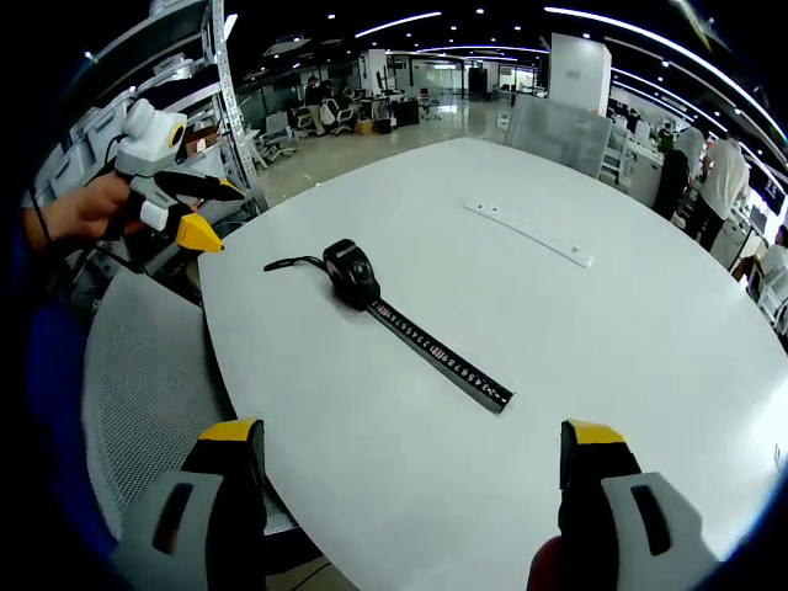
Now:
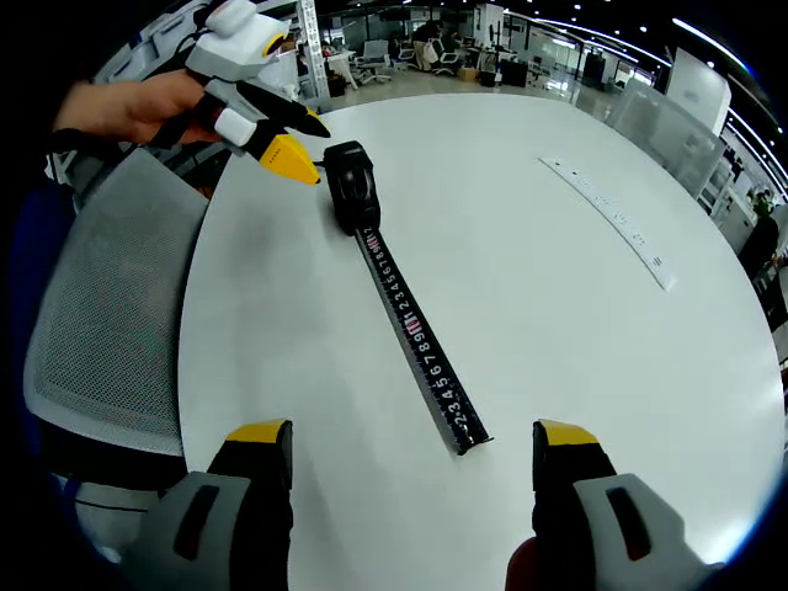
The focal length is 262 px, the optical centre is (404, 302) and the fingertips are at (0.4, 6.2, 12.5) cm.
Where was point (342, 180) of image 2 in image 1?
[353, 272]
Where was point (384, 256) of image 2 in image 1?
[397, 317]
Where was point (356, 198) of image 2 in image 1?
[365, 283]
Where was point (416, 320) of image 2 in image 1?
[439, 349]
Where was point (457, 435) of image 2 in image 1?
[494, 400]
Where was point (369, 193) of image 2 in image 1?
[371, 277]
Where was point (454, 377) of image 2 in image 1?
[477, 371]
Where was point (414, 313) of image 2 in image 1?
[435, 345]
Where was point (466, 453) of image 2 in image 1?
[503, 409]
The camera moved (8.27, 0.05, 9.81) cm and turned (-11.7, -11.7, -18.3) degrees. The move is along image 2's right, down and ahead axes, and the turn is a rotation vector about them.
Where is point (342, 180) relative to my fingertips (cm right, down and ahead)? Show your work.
Match in image 1: (353, 272)
Lens distortion: small
With the camera's turn undone = (353, 272) rotated by (11.7, 11.7, 18.3) degrees = (426, 211)
Disparity in x = 426 - 342 = 84 px
Pixels from centre = 426 - 404 = 22 px
Depth = (focal length × move right - pixels from centre × move ahead) / disparity = (262 × 8.27 - 22 × 9.81) / 84 = (2166.74 - 215.82) / 84 = 1950.92 / 84 = 23.2 cm
Right of the camera ≈ -6.0 cm
Down from the camera ≈ -12.0 cm
From the fingertips = (right, down, depth) - fingertips = (-6.0, -12.0, 23.2) - (0.4, 6.2, 12.5) = (-6.4, -18.2, 10.7) cm
Between the fingers? no
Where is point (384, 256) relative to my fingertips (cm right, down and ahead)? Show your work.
Match in image 1: (397, 317)
Lens distortion: small
With the camera's turn undone = (397, 317) rotated by (11.7, 11.7, 18.3) degrees = (455, 269)
Disparity in x = 455 - 384 = 71 px
Pixels from centre = 455 - 404 = 51 px
Depth = (focal length × move right - pixels from centre × move ahead) / disparity = (262 × 8.27 - 51 × 9.81) / 71 = (2166.74 - 500.31) / 71 = 1666.43 / 71 = 23.5 cm
Right of the camera = (x - centre x) × depth / focal length = (384 - 404) × 23.5 / 262 = -1.8 cm
Down from the camera = (y - centre y) × depth / focal length = (256 - 302) × 23.5 / 262 = -4.1 cm
From the fingertips = (right, down, depth) - fingertips = (-1.8, -4.1, 23.5) - (0.4, 6.2, 12.5) = (-2.2, -10.3, 11.0) cm
Between the fingers? no
